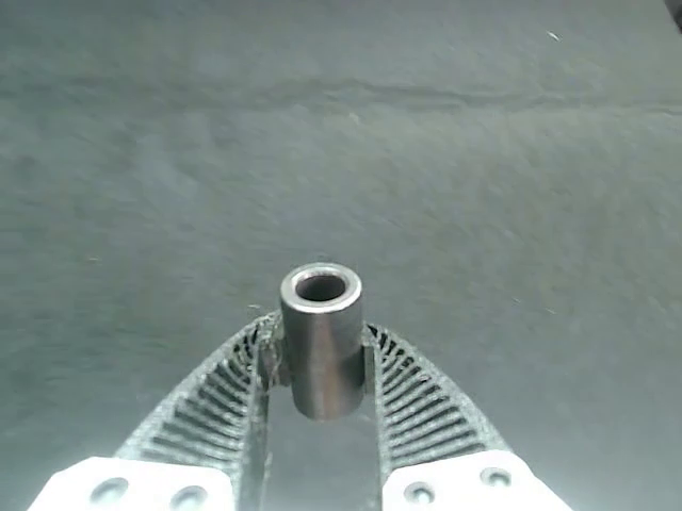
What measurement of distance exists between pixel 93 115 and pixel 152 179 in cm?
3.1

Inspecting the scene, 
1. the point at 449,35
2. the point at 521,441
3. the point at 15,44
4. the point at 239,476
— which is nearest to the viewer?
the point at 239,476

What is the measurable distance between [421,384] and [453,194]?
15.1 centimetres

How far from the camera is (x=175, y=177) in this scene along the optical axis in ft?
0.591

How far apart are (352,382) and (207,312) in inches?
2.71

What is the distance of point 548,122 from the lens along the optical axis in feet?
0.953

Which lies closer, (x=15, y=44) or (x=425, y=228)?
(x=15, y=44)

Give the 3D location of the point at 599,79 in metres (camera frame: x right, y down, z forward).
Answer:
(0.169, -0.122, 0.332)

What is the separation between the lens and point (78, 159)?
167 millimetres

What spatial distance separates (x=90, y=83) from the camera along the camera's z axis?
179 millimetres

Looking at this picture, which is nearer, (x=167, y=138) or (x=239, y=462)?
(x=239, y=462)

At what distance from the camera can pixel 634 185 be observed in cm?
30.5

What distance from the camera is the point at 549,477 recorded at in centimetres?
20.3

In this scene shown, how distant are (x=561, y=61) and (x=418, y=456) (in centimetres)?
31.3

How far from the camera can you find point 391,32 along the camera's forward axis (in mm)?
259

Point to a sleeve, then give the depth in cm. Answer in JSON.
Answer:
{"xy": [320, 318], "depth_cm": 11.0}

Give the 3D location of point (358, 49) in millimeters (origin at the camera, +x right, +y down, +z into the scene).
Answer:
(3, -105, 244)

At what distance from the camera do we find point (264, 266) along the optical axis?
0.183 meters
